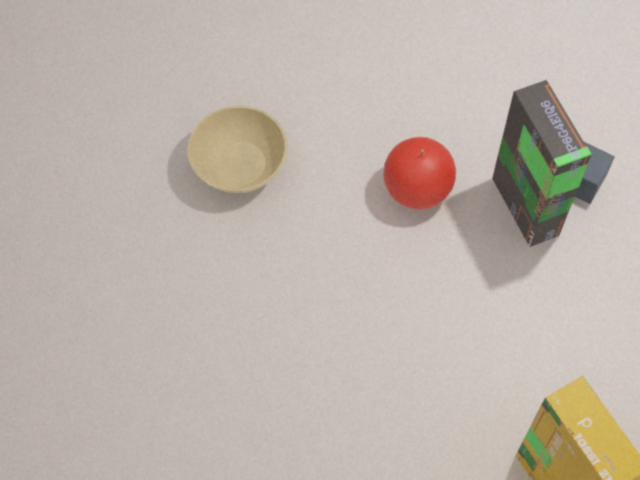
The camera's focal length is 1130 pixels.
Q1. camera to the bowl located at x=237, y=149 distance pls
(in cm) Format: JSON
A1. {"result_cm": 128.3}

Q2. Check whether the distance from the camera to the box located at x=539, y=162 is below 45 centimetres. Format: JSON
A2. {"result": false}

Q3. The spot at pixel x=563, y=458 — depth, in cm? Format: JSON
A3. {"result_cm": 99.5}

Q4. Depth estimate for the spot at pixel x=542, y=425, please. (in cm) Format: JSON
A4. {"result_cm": 100.4}

